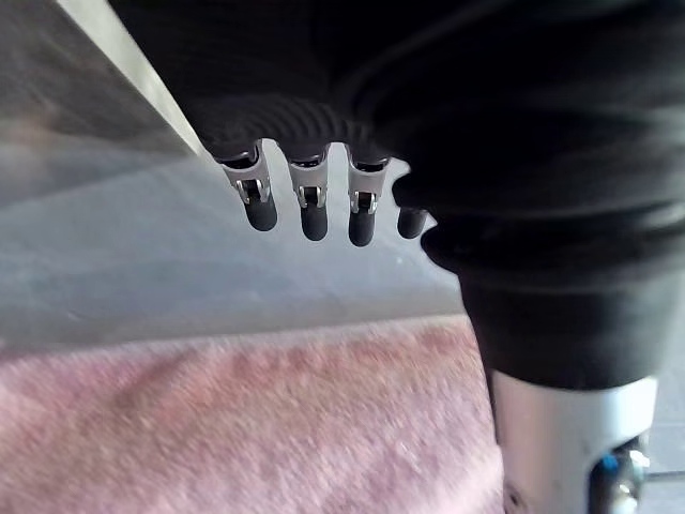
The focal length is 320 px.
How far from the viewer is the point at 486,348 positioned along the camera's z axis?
0.072m

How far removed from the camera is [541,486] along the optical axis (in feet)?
0.220

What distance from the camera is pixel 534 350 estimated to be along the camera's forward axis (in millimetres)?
61

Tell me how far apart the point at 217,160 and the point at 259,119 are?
1.65 inches

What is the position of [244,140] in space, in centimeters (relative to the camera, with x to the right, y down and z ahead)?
(-3.4, -4.0, 10.3)

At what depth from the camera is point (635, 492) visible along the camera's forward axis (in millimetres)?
61

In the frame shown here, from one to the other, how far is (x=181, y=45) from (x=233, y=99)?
15mm

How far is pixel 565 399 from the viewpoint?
6.0 cm

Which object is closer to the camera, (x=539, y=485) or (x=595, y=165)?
(x=595, y=165)

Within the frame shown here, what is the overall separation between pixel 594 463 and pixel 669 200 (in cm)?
4.7

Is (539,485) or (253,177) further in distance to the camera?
(253,177)

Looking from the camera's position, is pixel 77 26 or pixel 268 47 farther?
pixel 77 26

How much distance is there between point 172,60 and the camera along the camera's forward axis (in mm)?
68

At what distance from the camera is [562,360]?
0.058 m

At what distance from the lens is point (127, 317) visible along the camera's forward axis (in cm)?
17.1

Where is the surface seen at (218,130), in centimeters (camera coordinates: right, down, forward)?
(-3.8, -4.0, 9.4)

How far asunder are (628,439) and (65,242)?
0.787 ft
